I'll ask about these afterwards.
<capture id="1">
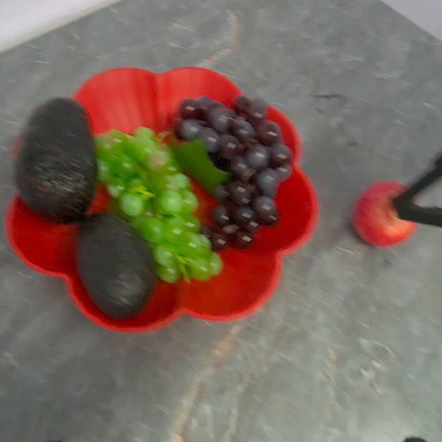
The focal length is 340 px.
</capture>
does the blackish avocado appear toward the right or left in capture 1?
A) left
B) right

A)

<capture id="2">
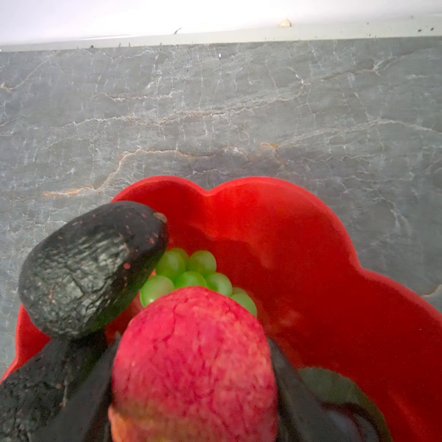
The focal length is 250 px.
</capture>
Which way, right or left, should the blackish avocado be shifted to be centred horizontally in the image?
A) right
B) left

A)

